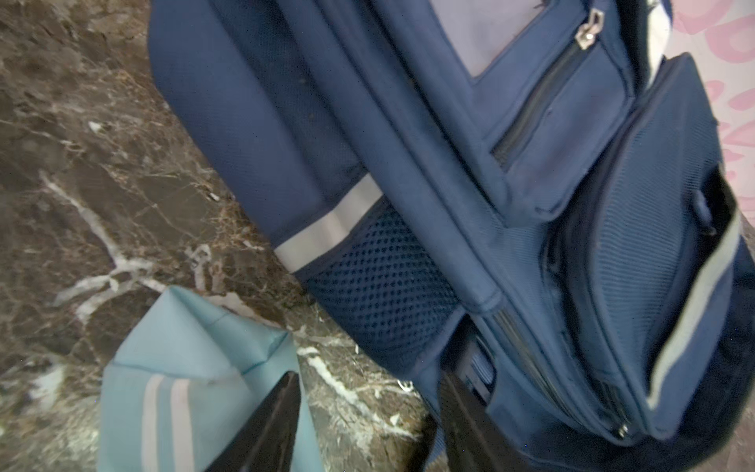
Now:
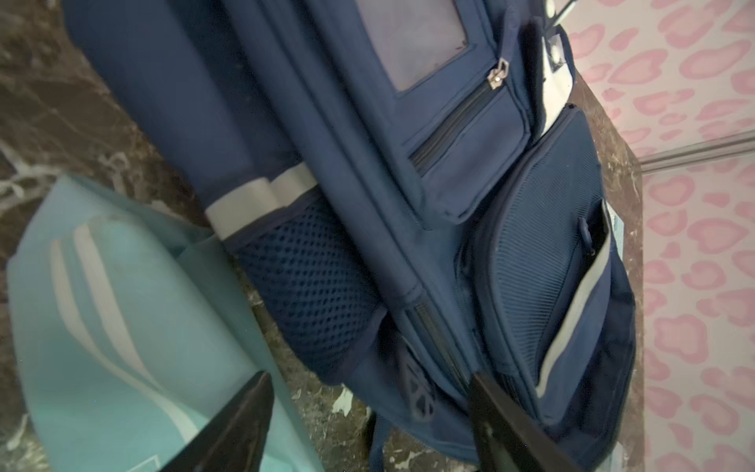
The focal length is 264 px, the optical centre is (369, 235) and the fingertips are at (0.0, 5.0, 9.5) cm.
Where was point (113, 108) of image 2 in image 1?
[205, 201]
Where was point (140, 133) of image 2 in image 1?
[224, 222]
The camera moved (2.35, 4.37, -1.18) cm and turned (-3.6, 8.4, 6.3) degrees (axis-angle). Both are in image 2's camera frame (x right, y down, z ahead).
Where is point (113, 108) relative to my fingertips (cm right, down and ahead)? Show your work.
Match in image 1: (205, 201)
Lens distortion: small
Without the rotation = (205, 201) rotated by (3.6, -8.4, -6.3) degrees = (140, 202)
Disparity in y = 202 - 108 = 94 px
Pixels from centre = 202 - 235 = -33 px
Depth = (focal length · move down - pixels from centre · move ahead) / disparity = (264 · 4.37 - (-33) · (-1.18)) / 94 = (1153.68 - 38.94) / 94 = 1114.74 / 94 = 11.9 cm
Right of the camera ≈ -11.5 cm
Down from the camera ≈ -5.3 cm
Offset = (right, down, depth) - fingertips = (-11.5, -5.3, 11.9) - (0.0, 5.0, 9.5) = (-11.5, -10.3, 2.4) cm
Between the fingers? no
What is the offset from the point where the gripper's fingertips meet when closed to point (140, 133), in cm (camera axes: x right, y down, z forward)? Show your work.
Match in image 1: (224, 222)
Lens distortion: small
Without the rotation = (224, 222) rotated by (3.6, -8.4, -6.3) degrees = (167, 223)
Disparity in y = 223 - 133 = 90 px
Pixels from centre = 223 - 235 = -12 px
Depth = (focal length · move down - pixels from centre · move ahead) / disparity = (264 · 4.37 - (-12) · (-1.18)) / 90 = (1153.68 - 14.16) / 90 = 1139.52 / 90 = 12.7 cm
Right of the camera ≈ -11.0 cm
Down from the camera ≈ -4.6 cm
Offset = (right, down, depth) - fingertips = (-11.0, -4.6, 12.7) - (0.0, 5.0, 9.5) = (-11.0, -9.6, 3.2) cm
Between the fingers? no
